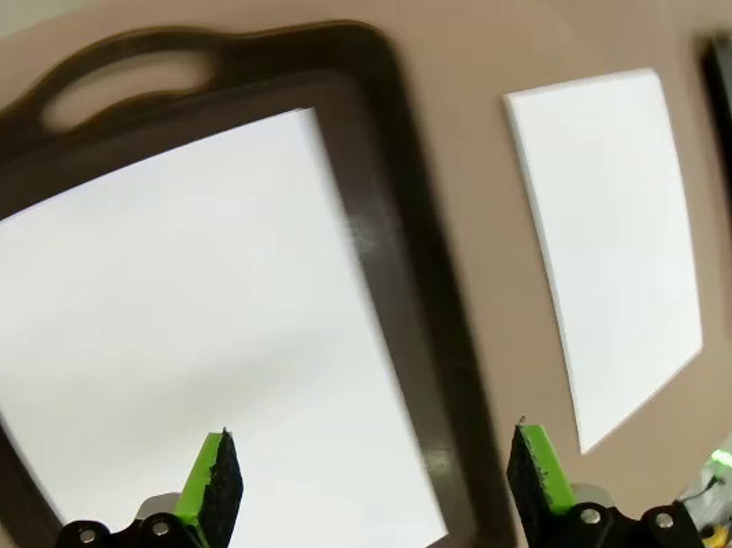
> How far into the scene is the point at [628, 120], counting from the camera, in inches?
14.9 in.
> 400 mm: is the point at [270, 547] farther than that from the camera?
No.
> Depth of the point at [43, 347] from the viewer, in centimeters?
20.8 cm.
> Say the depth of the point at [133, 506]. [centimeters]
22.8 cm.
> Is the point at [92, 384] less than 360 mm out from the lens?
Yes.
